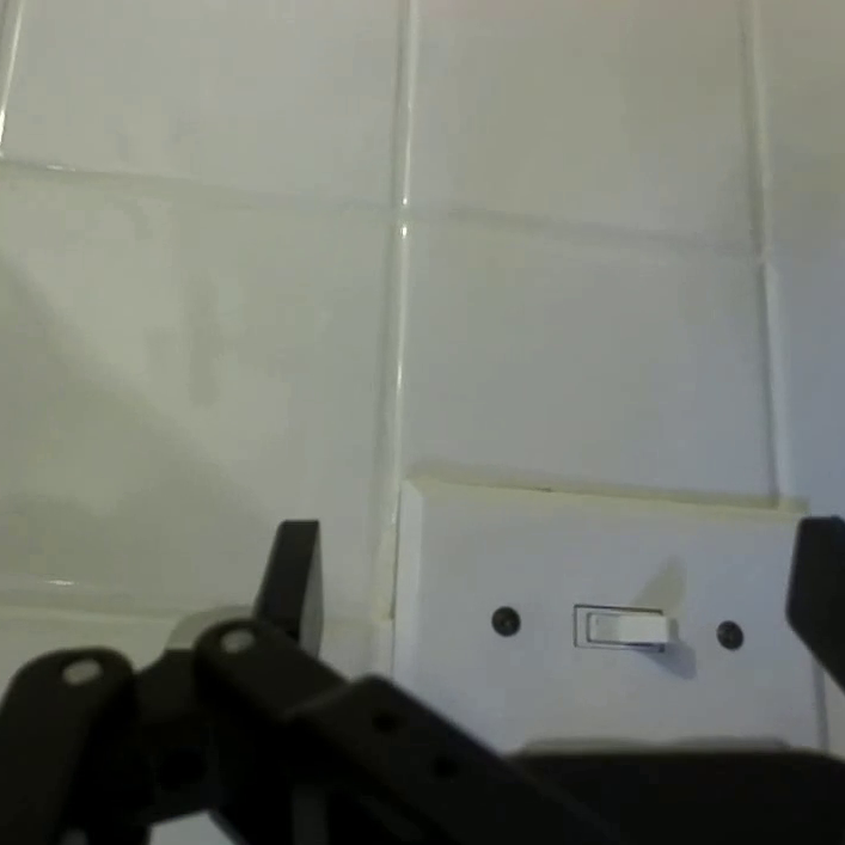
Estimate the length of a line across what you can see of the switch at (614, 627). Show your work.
Physical size ≈ 2.4 cm
Endpoints: (575, 625), (672, 630)
Apparent size = √((672 - 575)² + (630 - 625)²) = 97 px
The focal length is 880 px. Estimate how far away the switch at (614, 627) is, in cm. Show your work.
Depth = focal length · physical size / apparent size = 880 · 2.4 / 97 = 21.8 cm
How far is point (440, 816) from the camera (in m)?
0.077
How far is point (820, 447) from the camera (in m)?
0.251
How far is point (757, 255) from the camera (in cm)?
26.3
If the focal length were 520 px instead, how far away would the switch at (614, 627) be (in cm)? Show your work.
Depth = focal length · physical size / apparent size = 520 · 2.4 / 97 = 12.9 cm
